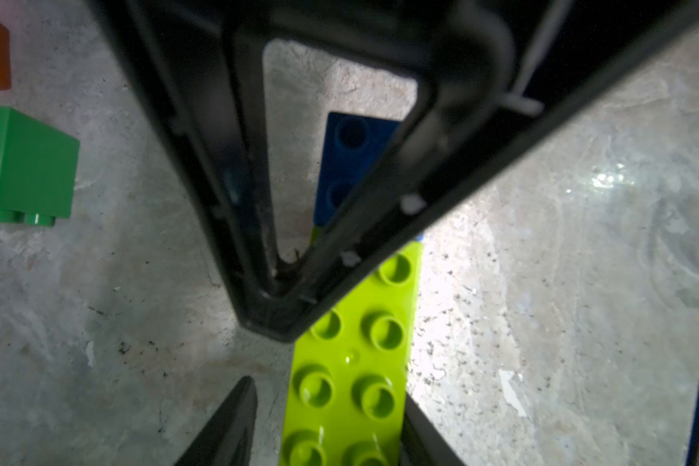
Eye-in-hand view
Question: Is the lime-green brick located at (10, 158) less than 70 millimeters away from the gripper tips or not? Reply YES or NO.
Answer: NO

